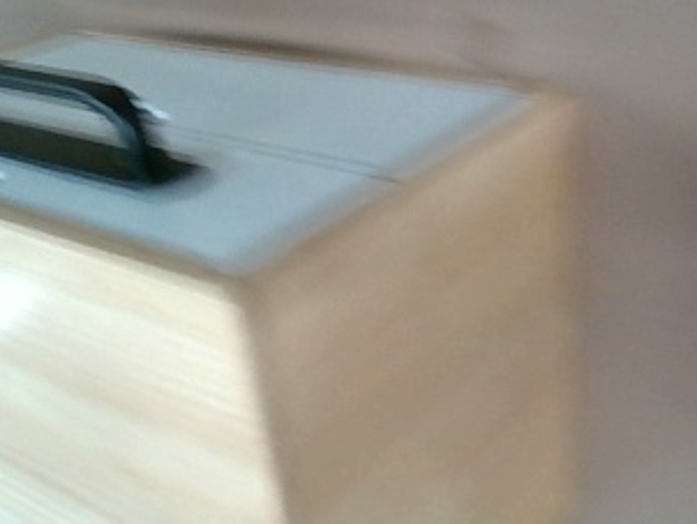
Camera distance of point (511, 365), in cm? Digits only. 39.7
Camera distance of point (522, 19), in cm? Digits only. 38.8
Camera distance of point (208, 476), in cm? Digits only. 31.0
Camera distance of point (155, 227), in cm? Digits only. 30.2
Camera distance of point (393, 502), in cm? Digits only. 34.4
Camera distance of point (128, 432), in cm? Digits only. 33.3
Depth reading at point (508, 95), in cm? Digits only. 38.7
